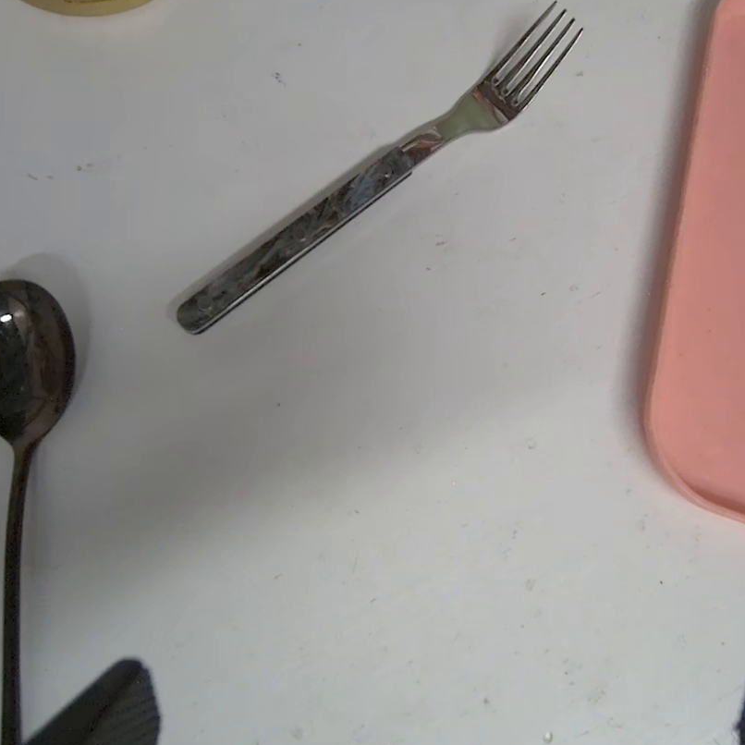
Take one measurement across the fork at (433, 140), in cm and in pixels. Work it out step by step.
Physical size ≈ 23.6 cm
Edge pixels: (194, 333), (574, 27)
Size in the image = √((574 − 194)² + (333 − 27)²) = 488 px
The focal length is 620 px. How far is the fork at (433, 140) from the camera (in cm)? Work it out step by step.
Distance from the camera = focal length × physical size ÷ size in the image = 620 × 23.6 ÷ 488 = 30.0 cm
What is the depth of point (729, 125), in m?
0.32
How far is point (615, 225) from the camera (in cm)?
29.1
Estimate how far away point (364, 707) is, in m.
0.21
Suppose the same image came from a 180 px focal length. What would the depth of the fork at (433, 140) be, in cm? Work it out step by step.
Distance from the camera = focal length × physical size ÷ size in the image = 180 × 23.6 ÷ 488 = 8.7 cm
